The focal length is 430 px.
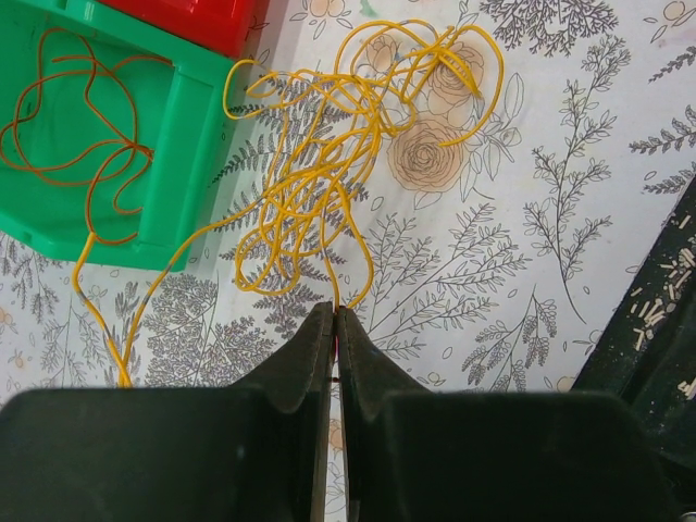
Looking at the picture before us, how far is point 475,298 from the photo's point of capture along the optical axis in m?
0.22

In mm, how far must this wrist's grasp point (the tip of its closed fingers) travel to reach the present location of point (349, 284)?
96

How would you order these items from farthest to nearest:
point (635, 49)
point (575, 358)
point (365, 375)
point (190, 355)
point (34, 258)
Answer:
point (34, 258) → point (190, 355) → point (575, 358) → point (635, 49) → point (365, 375)

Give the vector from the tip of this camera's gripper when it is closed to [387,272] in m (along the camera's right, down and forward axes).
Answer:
(0.028, -0.014, 0.087)

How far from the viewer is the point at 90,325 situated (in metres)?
0.32

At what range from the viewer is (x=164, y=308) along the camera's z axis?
0.29 metres

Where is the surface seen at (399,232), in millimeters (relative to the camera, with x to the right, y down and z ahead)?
(32, -18, 230)

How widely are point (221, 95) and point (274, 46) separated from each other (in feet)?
0.15

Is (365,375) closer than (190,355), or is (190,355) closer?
(365,375)

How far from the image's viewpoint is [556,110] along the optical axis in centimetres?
19.7

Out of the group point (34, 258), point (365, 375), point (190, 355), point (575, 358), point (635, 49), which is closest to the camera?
point (365, 375)

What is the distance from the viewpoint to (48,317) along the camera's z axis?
1.090 ft

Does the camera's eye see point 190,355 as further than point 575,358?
Yes

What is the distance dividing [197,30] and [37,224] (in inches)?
5.06

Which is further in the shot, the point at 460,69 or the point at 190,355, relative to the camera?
the point at 190,355

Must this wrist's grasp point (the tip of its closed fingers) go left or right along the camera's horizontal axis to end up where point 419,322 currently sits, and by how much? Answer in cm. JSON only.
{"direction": "right", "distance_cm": 4.5}

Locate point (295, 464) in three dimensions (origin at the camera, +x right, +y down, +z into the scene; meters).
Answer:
(-0.006, 0.025, 0.054)

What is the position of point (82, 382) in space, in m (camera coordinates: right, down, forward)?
(-0.202, 0.092, 0.331)

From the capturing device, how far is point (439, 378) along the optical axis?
0.773ft

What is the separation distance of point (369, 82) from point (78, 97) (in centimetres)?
20.1

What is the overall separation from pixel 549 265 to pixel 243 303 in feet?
0.58

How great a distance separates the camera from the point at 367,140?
0.23 meters

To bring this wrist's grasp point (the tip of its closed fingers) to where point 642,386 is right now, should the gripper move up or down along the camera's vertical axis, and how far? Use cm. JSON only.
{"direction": "down", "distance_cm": 4.3}

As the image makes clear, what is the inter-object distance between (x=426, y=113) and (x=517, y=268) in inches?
3.56

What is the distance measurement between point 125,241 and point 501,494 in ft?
0.80

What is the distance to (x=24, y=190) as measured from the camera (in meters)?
0.25

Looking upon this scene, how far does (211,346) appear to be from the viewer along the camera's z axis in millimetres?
284
